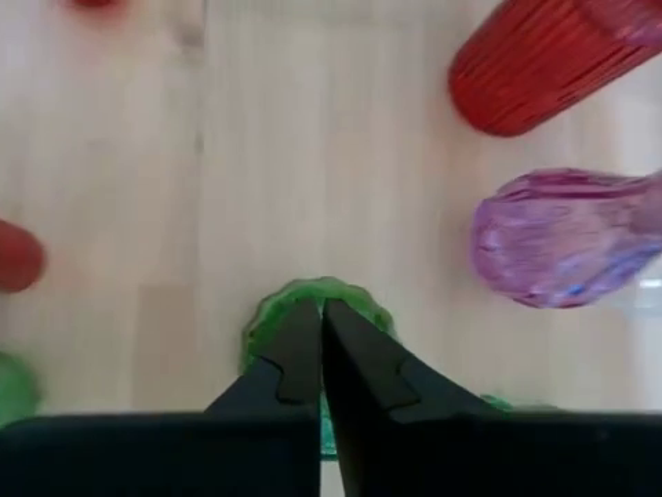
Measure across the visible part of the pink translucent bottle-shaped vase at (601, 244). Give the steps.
Real size ≈ 4.8 cm
Opposite edges: (586, 171), (611, 290)
Size in the image = sqrt((611 - 586)^2 + (290 - 171)^2) = 122 px
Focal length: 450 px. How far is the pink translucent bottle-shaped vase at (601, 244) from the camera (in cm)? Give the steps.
Depth = focal length * real size / size in the image = 450 * 4.8 / 122 = 17.7 cm
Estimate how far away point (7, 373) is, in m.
0.283
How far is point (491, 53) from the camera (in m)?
0.207
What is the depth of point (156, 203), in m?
0.361
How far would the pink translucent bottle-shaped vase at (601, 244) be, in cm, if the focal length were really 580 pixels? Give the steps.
Depth = focal length * real size / size in the image = 580 * 4.8 / 122 = 22.8 cm
